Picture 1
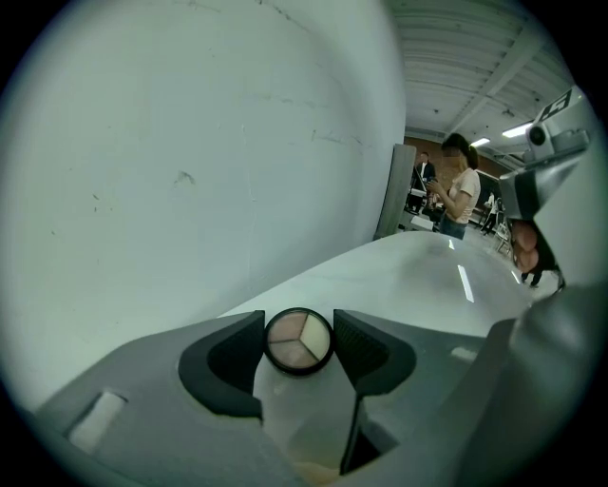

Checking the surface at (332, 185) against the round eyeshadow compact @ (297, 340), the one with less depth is the round eyeshadow compact @ (297, 340).
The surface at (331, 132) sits 19 cm from the camera.
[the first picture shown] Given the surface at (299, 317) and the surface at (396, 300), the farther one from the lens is the surface at (396, 300).
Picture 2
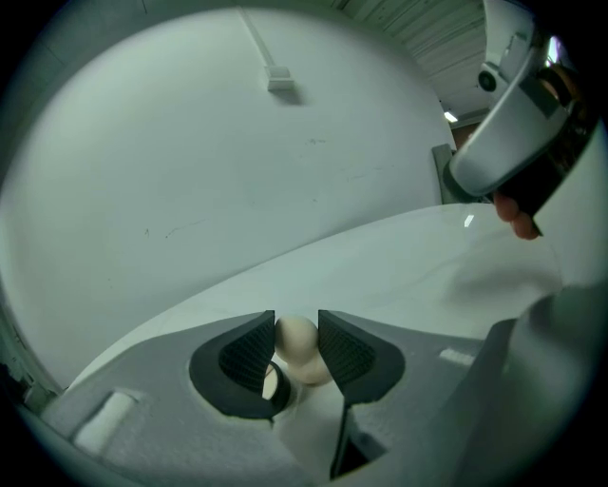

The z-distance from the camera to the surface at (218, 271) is 37 cm.
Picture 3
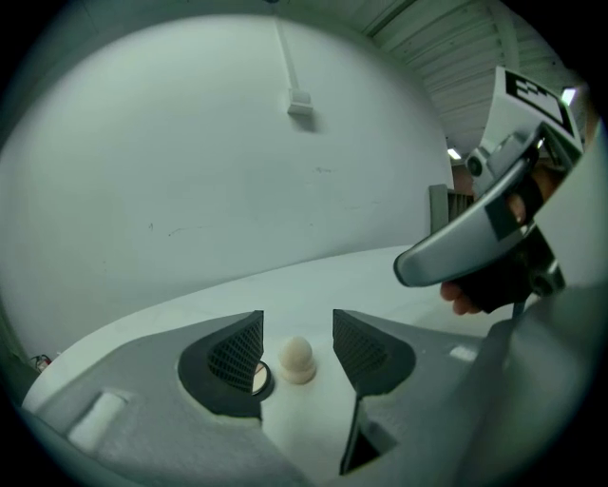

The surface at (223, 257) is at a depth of 40 cm.
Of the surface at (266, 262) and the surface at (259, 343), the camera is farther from the surface at (266, 262).
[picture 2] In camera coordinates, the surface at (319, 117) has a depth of 41 cm.
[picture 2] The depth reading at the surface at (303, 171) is 42 cm.
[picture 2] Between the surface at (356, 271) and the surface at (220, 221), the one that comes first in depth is the surface at (356, 271).
